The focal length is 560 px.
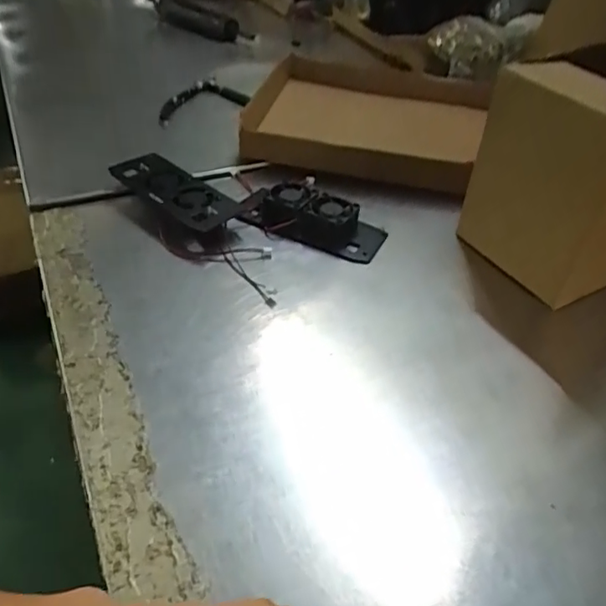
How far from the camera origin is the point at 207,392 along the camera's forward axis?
0.363 meters

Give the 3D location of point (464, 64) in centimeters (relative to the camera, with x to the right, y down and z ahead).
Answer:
(22.8, -33.6, 78.8)

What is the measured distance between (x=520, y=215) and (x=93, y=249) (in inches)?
14.11

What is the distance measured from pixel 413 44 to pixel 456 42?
0.066m

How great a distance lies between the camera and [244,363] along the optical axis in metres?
0.382

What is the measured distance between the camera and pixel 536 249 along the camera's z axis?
0.449 metres

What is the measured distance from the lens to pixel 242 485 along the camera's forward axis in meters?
0.317

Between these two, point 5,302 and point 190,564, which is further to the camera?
point 5,302

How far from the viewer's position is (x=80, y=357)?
380 mm

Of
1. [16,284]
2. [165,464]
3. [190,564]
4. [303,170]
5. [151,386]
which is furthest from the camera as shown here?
[16,284]

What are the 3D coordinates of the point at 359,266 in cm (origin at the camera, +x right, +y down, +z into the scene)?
(4.7, -3.1, 47.1)

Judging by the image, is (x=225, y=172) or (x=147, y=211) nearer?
(x=147, y=211)

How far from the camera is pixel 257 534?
29.3 cm

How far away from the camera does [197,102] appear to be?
0.687m

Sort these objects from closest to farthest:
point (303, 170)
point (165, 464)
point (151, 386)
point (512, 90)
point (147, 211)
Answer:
point (165, 464)
point (151, 386)
point (512, 90)
point (147, 211)
point (303, 170)

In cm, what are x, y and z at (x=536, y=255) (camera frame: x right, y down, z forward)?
(18.8, -3.8, 45.1)

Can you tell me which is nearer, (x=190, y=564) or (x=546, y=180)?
(x=190, y=564)

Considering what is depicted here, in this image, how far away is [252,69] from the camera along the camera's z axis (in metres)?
0.783

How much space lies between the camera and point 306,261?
0.473 m

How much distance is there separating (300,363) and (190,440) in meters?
0.095

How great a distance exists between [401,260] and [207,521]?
268 millimetres

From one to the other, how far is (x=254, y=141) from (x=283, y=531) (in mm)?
392

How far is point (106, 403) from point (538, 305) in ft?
1.148
